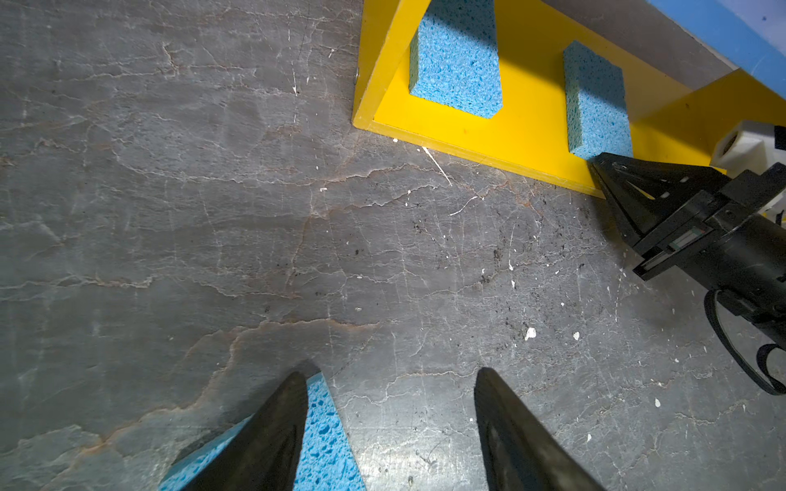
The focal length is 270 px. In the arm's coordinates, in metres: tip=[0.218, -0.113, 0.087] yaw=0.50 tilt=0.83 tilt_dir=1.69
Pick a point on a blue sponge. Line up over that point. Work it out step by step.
Blue sponge: pixel (454, 58)
Going straight down, the gripper lands at: (344, 361)
Offset right in the image ≈ 0.069 m
Offset up in the image ≈ 0.204 m
Image right, in the arm's axes = (cos(yaw), sin(yaw)) = (cos(0.50), sin(0.50)) = (0.878, 0.479)
Image up, in the arm's axes = (-sin(yaw), cos(yaw)) = (-0.479, 0.878)
Move = offset right × image right + offset up × image up = 0.069 × (0.878, 0.479) + 0.204 × (-0.479, 0.878) = (-0.037, 0.212) m
New position = tip + move = (0.218, -0.113) + (-0.037, 0.212) = (0.181, 0.099) m
Distance to move = √((-0.037)² + 0.212²) = 0.215 m
Lined up before the move (within 0.02 m)? 0.215 ≥ 0.02, so no
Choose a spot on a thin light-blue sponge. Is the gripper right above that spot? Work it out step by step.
Thin light-blue sponge: pixel (328, 466)
Going straight down, the gripper lands at: (344, 361)
Offset right in the image ≈ -0.008 m
Offset up in the image ≈ -0.046 m
Image right, in the arm's axes = (cos(yaw), sin(yaw)) = (cos(0.50), sin(0.50)) = (0.878, 0.479)
Image up, in the arm's axes = (-sin(yaw), cos(yaw)) = (-0.479, 0.878)
Move = offset right × image right + offset up × image up = -0.008 × (0.878, 0.479) + (-0.046) × (-0.479, 0.878) = (0.015, -0.044) m
New position = tip + move = (0.218, -0.113) + (0.015, -0.044) = (0.233, -0.157) m
Distance to move = √(0.015² + (-0.044)²) = 0.046 m
Lined up (within 0.02 m)? 0.046 ≥ 0.02, so no
